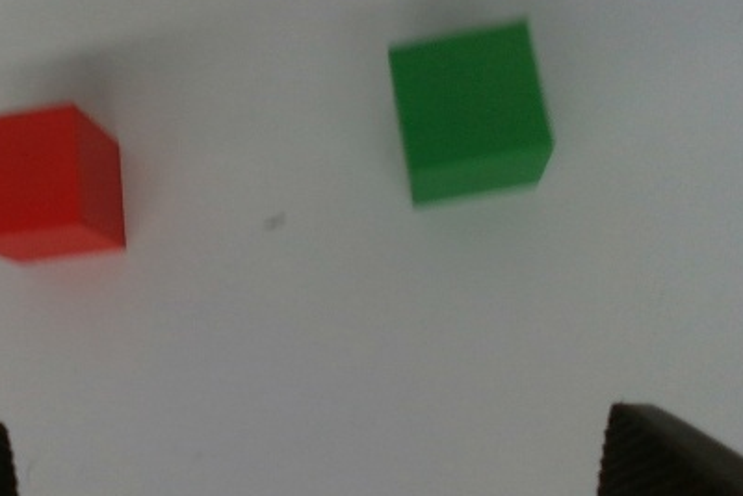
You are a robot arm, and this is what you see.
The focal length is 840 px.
Question: Before the grasp: does the green cube located at (474, 129) fit within a 3 centimeters grip aperture?
A) No B) Yes
Answer: A)

